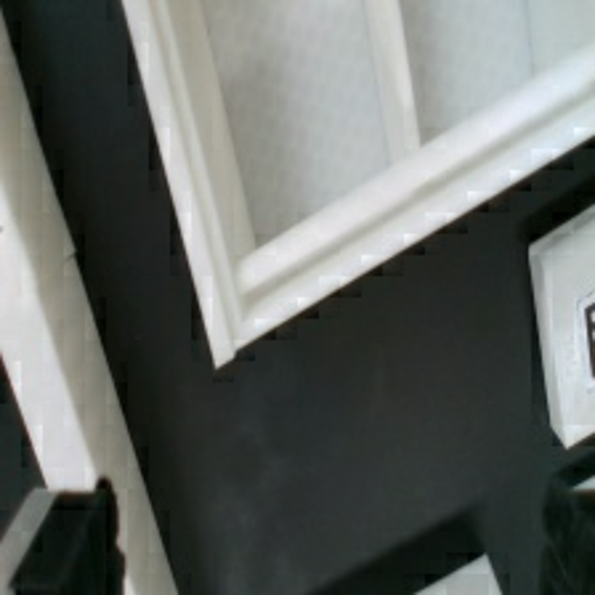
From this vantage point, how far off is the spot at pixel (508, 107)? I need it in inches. 5.1 in
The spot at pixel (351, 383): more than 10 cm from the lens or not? yes
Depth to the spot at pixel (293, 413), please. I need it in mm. 199 mm
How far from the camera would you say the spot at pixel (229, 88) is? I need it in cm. 17.4 cm
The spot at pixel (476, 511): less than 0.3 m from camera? yes
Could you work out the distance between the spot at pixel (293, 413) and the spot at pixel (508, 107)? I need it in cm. 11.6 cm
